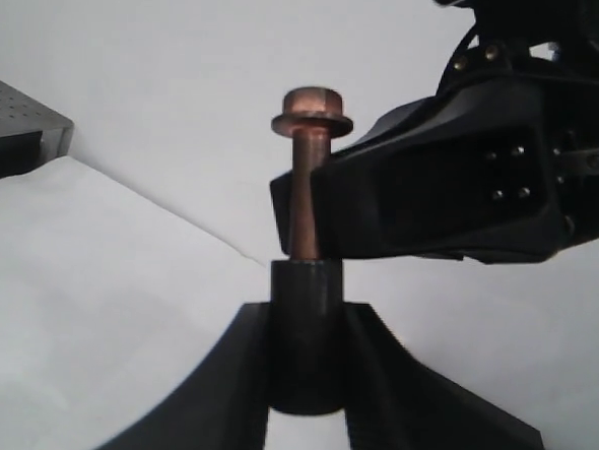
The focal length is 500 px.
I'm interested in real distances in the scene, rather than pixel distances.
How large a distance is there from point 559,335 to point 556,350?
0.073 ft

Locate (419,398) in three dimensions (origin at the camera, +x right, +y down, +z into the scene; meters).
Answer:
(0.018, 0.026, 0.077)

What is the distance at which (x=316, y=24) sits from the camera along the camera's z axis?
58.8 cm

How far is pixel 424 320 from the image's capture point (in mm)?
686

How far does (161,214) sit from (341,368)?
0.66 m

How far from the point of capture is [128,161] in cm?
73.6

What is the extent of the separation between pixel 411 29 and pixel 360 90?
8.8 centimetres

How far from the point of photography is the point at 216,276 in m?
0.68

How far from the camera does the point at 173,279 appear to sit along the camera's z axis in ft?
2.08

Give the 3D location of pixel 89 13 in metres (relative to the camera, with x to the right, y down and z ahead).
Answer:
(-0.283, -0.285, 0.671)

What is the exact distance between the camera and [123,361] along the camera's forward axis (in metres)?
0.49

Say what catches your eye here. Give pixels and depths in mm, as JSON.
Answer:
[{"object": "copper bolt", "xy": [309, 165], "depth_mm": 122}, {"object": "black sleeve", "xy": [306, 363], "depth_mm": 104}]

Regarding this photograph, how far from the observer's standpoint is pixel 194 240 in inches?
28.34

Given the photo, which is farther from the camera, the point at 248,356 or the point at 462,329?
the point at 462,329

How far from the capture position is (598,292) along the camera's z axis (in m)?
0.61

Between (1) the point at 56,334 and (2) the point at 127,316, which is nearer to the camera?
(1) the point at 56,334

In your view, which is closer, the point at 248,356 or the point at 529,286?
the point at 248,356

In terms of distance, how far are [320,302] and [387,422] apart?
0.04m
